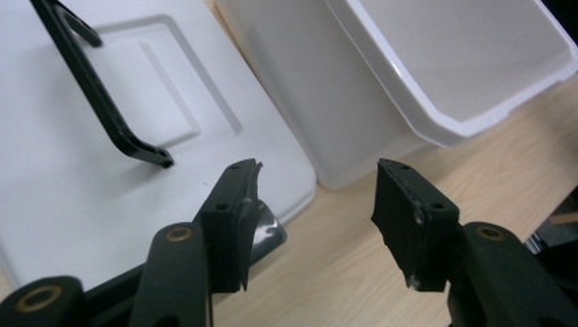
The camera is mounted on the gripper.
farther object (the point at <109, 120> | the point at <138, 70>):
The point at <138, 70>
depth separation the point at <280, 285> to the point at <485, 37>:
4.3 cm
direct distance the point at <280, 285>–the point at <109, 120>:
14.7 cm
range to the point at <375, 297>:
22.5 cm
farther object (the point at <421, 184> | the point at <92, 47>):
The point at <92, 47>
